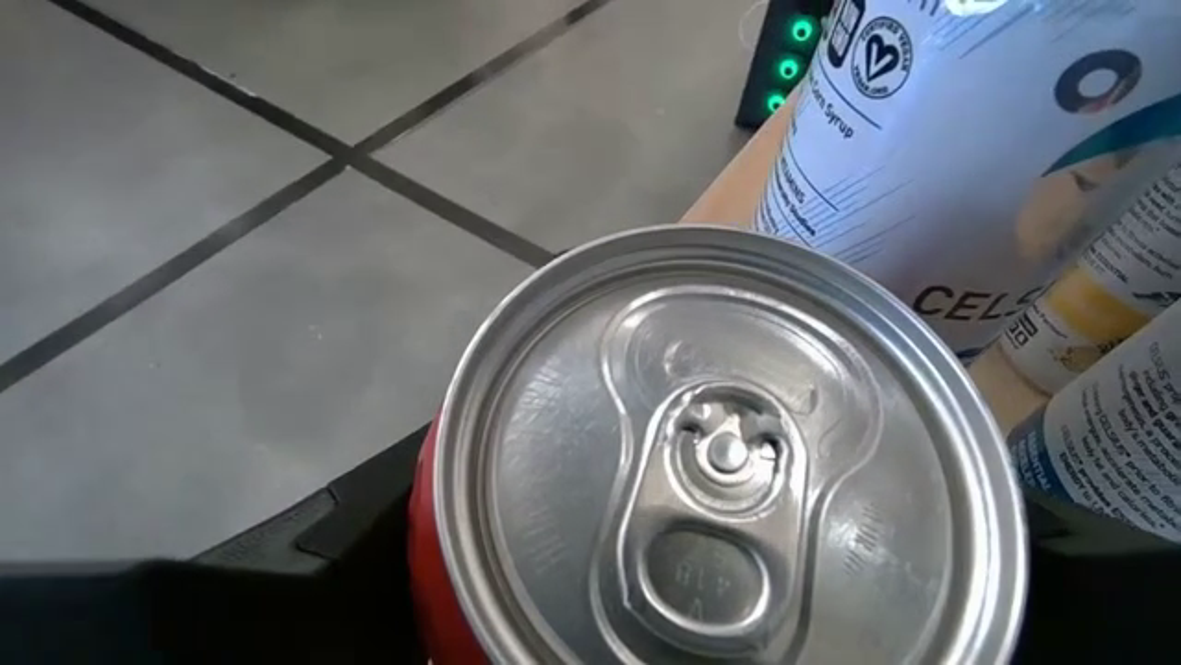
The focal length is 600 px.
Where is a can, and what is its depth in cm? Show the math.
Pixel: (727, 497)
Endpoints: (429, 444), (1002, 444)
Apparent span = 1002 - 429 = 573 px
Real span: about 6.1 cm
Depth = focal length * real span / apparent span = 600 * 6.1 / 573 = 6.4 cm
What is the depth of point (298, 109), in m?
2.009
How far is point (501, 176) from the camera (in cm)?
187.6
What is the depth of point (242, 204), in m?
1.704
